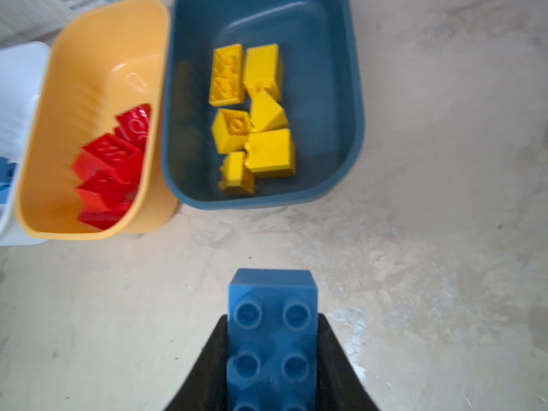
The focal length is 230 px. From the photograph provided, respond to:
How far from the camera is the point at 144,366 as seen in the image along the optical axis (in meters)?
0.23

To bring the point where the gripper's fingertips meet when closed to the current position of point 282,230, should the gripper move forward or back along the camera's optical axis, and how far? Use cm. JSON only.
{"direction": "forward", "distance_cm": 13.0}

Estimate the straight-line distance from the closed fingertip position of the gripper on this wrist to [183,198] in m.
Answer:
0.12

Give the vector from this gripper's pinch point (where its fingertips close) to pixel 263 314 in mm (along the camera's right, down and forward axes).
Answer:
(-1, -14, -16)

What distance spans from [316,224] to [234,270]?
0.09 metres

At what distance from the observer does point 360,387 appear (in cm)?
6.3

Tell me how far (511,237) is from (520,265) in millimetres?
19

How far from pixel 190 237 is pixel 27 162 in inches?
7.36

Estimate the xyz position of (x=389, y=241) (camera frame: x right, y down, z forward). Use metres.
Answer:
(0.098, 0.029, 0.200)

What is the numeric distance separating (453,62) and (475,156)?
87mm

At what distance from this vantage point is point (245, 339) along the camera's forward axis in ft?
0.26

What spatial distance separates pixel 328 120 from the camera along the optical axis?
0.23 m

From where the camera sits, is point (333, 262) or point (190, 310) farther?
point (190, 310)

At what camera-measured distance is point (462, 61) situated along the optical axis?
8.36 inches

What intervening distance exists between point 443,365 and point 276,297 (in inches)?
6.93

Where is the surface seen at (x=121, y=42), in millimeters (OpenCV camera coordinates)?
(-195, -194, 289)

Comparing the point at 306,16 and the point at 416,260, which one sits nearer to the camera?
the point at 416,260

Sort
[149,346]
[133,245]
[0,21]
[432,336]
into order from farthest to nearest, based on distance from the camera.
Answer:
[0,21] > [133,245] > [149,346] > [432,336]

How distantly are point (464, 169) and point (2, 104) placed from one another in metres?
0.59

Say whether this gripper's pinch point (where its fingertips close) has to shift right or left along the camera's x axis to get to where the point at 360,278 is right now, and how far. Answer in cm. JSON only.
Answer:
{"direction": "right", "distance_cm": 7.6}

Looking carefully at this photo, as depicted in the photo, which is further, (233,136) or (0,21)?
(0,21)

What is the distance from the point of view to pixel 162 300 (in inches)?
9.60

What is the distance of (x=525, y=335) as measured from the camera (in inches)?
6.56

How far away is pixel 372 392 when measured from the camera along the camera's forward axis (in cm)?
18.2

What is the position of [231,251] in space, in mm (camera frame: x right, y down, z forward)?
(-44, 43, 234)

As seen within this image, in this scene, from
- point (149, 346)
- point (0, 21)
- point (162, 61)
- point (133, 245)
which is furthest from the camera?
point (0, 21)

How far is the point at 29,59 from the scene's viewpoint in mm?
306
